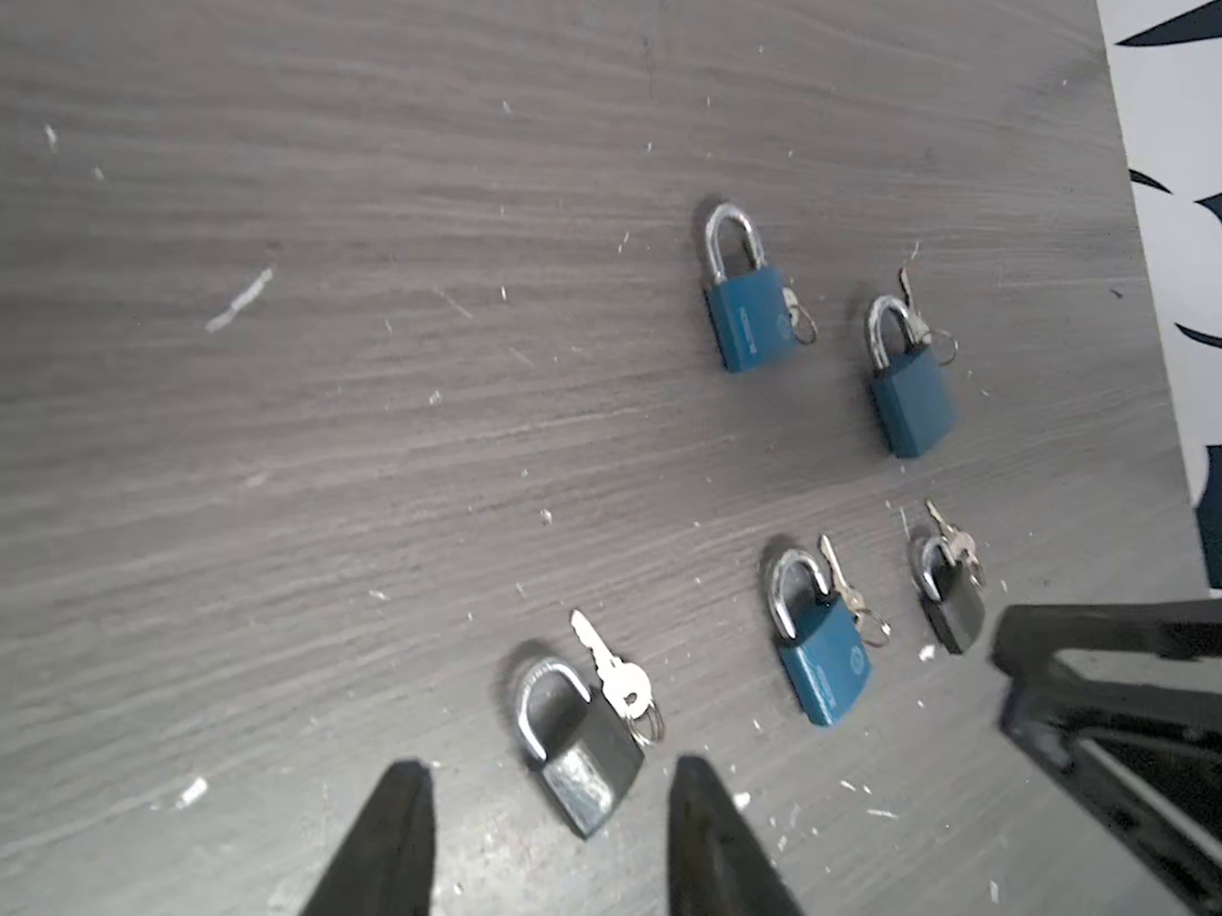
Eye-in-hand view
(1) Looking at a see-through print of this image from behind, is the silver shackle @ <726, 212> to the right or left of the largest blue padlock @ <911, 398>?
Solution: right
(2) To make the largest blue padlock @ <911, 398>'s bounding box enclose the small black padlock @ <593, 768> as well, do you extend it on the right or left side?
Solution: left
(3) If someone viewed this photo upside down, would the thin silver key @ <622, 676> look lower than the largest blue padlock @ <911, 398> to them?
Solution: no
